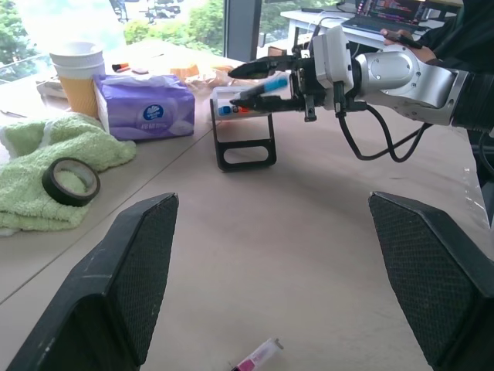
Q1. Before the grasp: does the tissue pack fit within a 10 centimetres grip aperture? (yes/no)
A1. Yes.

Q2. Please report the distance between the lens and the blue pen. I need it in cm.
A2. 33.6

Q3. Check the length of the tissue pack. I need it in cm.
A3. 12.4

